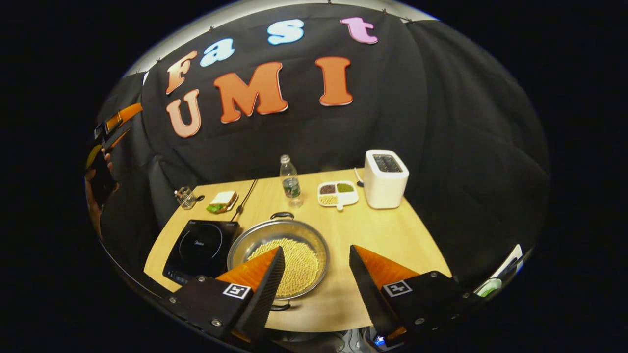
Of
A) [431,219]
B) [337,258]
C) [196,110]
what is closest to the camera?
[337,258]

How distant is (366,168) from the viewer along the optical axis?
1.943ft

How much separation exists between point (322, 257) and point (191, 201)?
709 millimetres

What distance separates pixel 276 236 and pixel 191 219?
0.376 m

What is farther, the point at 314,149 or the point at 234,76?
the point at 314,149

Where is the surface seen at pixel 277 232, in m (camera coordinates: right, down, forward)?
(-0.113, 0.177, 0.434)

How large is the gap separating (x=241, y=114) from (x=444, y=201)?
1.153 m

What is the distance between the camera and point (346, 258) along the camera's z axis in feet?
1.202

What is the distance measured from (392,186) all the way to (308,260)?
13.90 inches

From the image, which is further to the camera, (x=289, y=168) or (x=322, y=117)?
(x=322, y=117)

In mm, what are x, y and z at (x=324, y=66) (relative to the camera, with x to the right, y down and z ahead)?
(42, -577, 526)

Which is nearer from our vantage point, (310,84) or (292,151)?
(310,84)

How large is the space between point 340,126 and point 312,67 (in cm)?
36.9

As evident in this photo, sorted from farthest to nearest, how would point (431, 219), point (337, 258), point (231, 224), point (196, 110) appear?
point (431, 219), point (196, 110), point (231, 224), point (337, 258)

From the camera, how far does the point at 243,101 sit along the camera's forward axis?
595mm

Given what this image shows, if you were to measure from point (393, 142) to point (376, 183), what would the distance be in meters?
0.432

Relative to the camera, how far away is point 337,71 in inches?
21.48

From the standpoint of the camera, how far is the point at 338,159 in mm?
867

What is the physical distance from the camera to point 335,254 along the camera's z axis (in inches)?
15.07

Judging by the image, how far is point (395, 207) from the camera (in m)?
0.507

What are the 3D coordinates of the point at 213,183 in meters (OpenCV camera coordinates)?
(-0.683, 0.022, 0.889)

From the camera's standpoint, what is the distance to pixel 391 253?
0.348 metres

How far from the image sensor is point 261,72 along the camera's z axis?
0.511 metres
